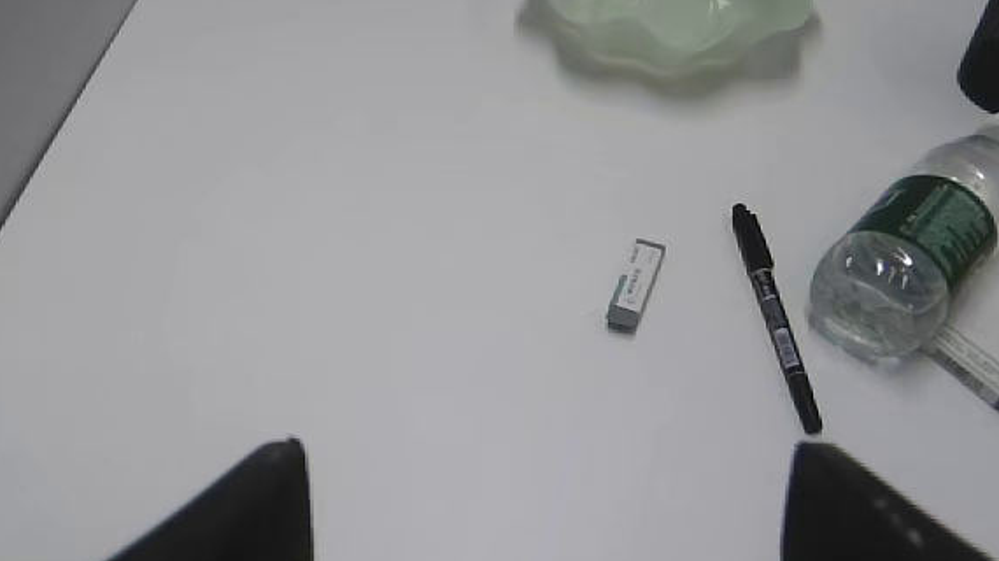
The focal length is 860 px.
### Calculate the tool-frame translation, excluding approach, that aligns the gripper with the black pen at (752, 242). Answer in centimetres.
Shift 11.6cm right and 7.7cm down.

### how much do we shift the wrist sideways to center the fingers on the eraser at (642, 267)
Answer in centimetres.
Roughly 5.7cm right for the eraser at (642, 267).

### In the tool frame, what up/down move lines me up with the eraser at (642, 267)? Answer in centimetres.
Move 8.5cm down.

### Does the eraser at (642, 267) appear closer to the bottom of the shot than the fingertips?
No.

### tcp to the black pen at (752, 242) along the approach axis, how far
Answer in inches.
About 13.0in.

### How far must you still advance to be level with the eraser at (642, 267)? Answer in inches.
12.4in more.

